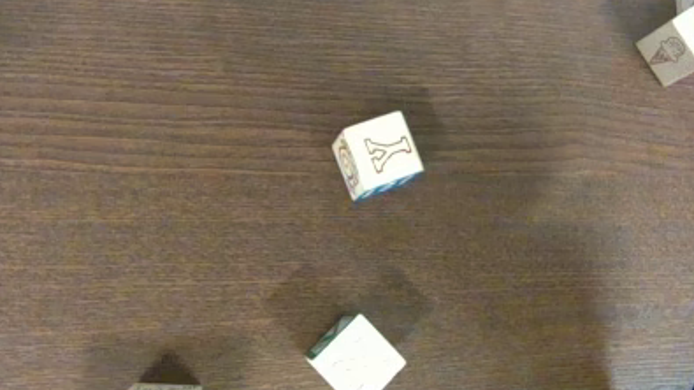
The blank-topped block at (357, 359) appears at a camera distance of 0.24 m.
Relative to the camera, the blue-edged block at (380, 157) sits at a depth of 0.26 m.
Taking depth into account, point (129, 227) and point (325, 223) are 0.09 m apart.
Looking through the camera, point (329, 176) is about 0.29 m away.
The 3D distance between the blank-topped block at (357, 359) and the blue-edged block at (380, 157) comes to 0.09 m.
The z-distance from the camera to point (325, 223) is 0.28 m.
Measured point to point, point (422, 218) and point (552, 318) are 0.09 m apart.
